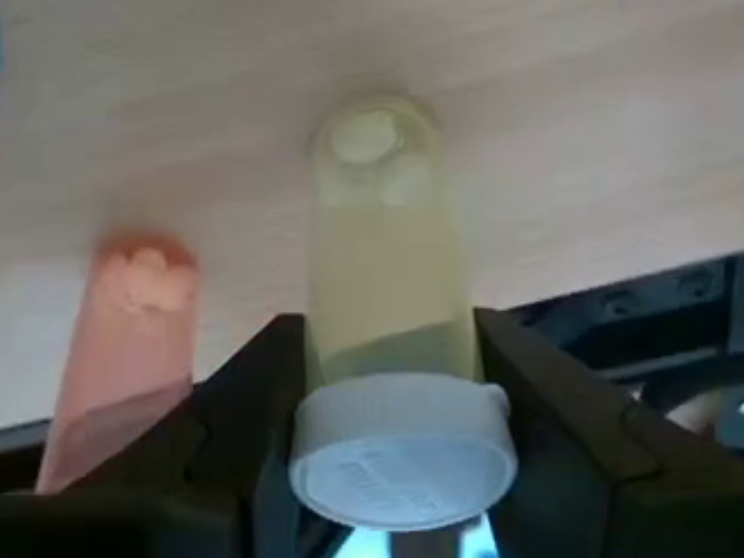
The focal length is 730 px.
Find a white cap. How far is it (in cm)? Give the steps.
Location: (403, 453)
Opposite edges: (293, 452), (513, 452)
Size in pixels = 513 - 293 = 220 px
Actual size ≈ 2.4 cm
Depth = focal length · actual size / size in pixels = 730 · 2.4 / 220 = 8.0 cm
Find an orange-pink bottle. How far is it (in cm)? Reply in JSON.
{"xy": [133, 336], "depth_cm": 13.9}
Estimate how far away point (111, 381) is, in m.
0.133
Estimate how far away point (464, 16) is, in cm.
11.0
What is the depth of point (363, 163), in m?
0.111
